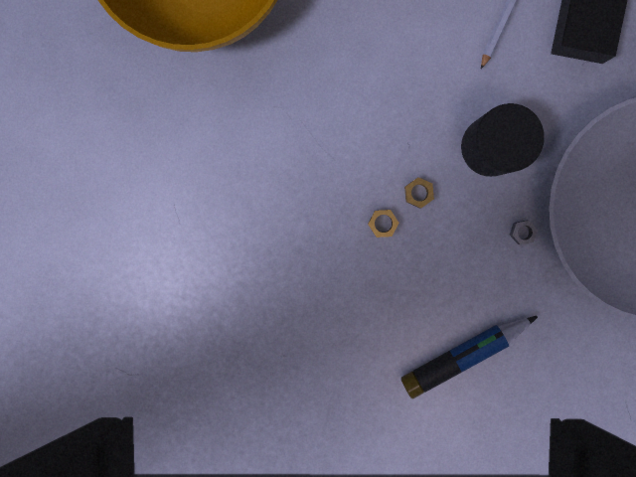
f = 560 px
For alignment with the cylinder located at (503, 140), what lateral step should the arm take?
4.0 inches to the right
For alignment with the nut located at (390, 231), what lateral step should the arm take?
1.3 inches to the right
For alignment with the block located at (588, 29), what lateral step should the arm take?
6.6 inches to the right
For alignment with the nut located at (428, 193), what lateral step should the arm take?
2.4 inches to the right
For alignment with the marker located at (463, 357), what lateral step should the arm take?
3.4 inches to the right
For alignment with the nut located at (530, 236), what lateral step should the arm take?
5.3 inches to the right
